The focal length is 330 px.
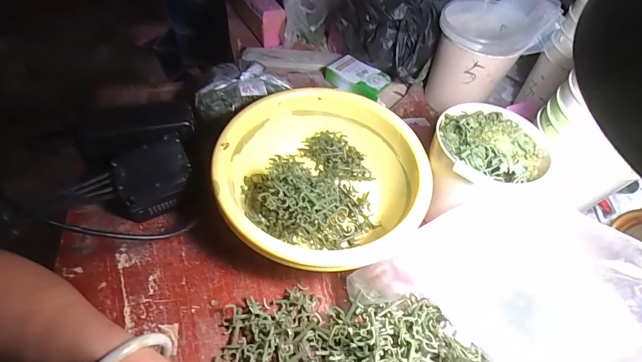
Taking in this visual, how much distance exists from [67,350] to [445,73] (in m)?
0.542

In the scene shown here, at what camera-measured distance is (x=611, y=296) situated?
0.929ft

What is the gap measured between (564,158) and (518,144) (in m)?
0.043

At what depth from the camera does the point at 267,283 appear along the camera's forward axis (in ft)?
1.183

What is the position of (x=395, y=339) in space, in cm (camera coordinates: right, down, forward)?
(6.6, 14.0, 29.6)

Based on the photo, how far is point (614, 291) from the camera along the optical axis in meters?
0.281

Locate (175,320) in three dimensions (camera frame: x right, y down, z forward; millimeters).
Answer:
(-143, 137, 329)

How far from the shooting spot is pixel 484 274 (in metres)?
0.336

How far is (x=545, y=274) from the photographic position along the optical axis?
31.2 centimetres

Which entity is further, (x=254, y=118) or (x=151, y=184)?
(x=254, y=118)

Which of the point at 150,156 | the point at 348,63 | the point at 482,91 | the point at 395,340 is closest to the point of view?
the point at 395,340

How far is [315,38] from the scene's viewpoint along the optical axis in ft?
2.080

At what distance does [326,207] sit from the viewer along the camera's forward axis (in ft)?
1.134

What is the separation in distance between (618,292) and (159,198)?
1.463 ft

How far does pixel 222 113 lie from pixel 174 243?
0.172m

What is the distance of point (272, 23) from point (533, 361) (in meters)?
0.627

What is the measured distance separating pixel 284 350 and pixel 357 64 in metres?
0.445

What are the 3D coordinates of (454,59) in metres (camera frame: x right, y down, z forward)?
(0.190, -0.173, 0.471)

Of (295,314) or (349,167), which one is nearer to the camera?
(295,314)

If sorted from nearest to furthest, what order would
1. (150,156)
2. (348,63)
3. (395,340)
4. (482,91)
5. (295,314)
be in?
(395,340) → (295,314) → (150,156) → (482,91) → (348,63)

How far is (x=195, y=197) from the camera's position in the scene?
41.6 centimetres

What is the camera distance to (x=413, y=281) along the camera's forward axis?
0.343 m

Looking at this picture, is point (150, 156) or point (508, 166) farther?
point (150, 156)
